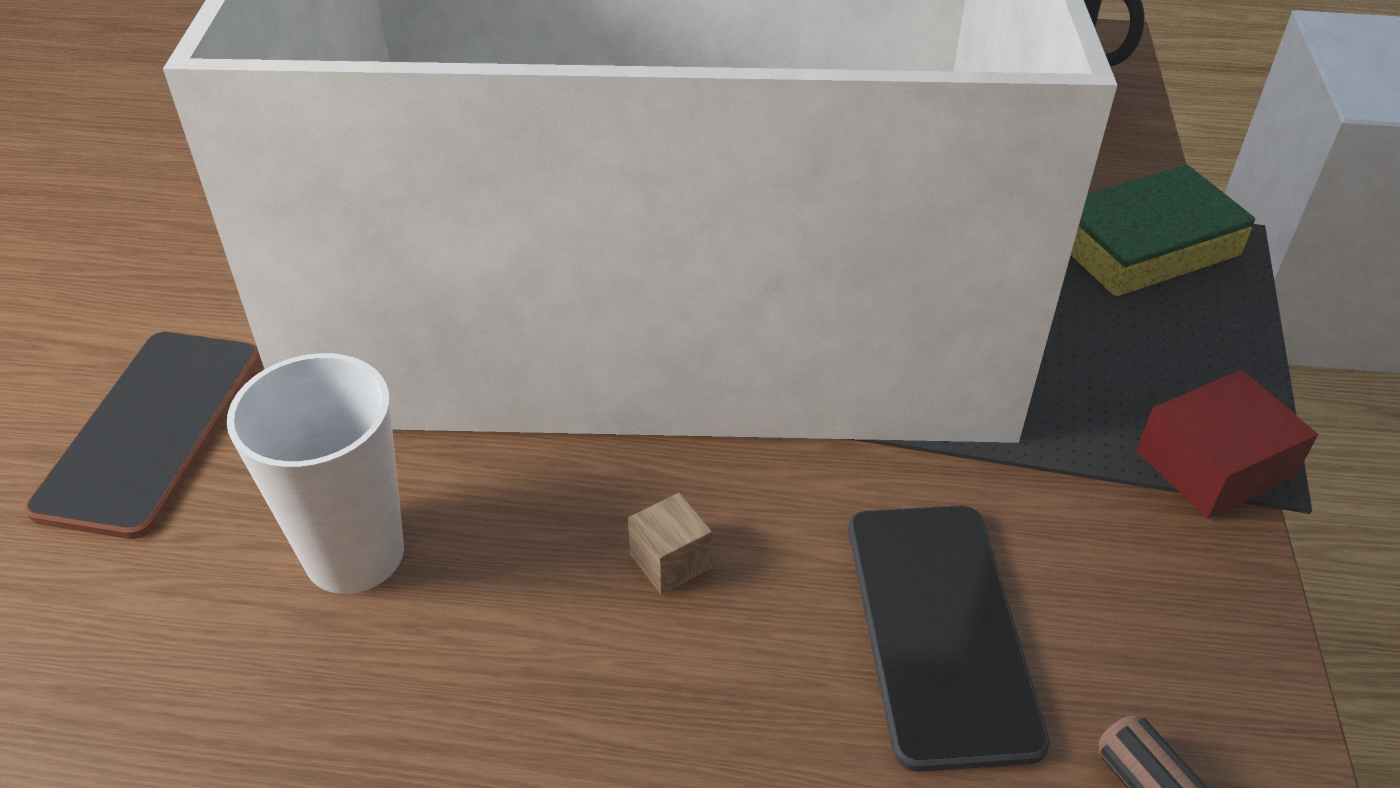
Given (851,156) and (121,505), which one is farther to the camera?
(121,505)

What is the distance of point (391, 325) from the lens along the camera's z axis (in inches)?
24.58

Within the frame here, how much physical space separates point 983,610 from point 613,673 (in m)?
0.177

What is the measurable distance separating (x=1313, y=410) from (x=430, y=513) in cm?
176.4

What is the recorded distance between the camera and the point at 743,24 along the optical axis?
2.693 ft

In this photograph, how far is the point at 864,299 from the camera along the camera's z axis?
60.5 centimetres

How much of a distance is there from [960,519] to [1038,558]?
0.140 ft

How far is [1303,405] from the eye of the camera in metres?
2.008

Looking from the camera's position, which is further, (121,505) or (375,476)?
(121,505)

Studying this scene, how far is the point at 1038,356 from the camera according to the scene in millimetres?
629

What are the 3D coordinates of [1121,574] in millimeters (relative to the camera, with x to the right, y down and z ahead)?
(209, 89, 616)

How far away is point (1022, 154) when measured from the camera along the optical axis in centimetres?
54.4

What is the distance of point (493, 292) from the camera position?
0.607 meters

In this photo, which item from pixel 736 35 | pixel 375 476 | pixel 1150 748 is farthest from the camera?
pixel 736 35

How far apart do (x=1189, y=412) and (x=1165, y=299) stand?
0.445 feet

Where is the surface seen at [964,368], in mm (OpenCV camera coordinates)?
(135, -13, 636)

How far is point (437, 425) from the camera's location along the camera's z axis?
2.217ft
